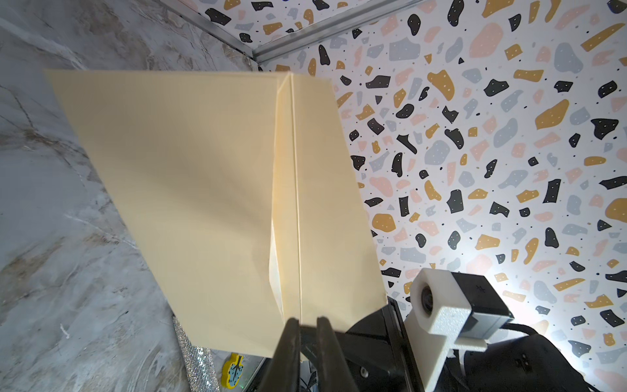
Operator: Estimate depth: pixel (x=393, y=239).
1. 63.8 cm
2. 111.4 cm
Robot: 1
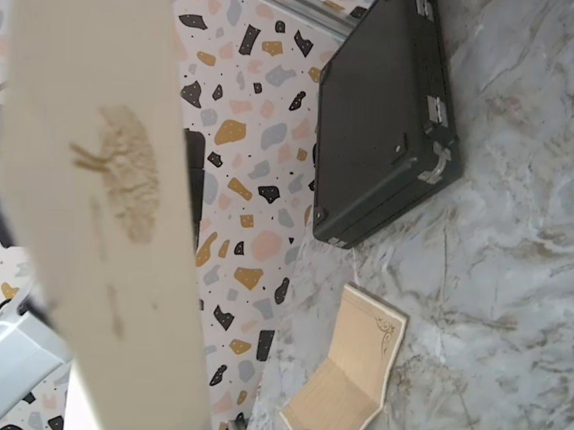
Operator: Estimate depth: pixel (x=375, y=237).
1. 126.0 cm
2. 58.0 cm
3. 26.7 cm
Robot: 2
